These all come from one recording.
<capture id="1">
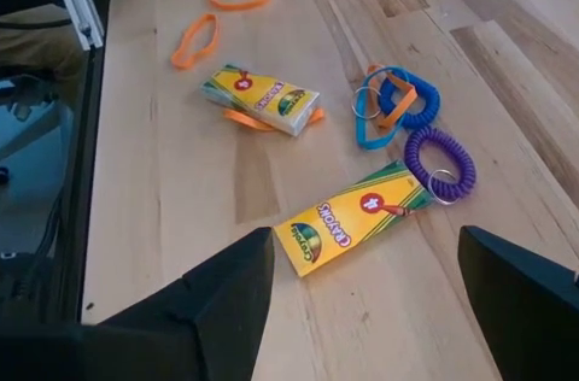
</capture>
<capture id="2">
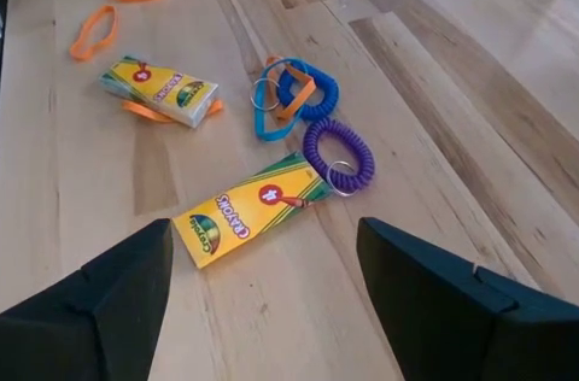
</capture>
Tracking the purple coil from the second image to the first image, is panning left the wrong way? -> yes
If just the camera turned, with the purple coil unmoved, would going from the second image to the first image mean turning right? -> no
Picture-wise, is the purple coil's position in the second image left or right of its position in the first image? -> left
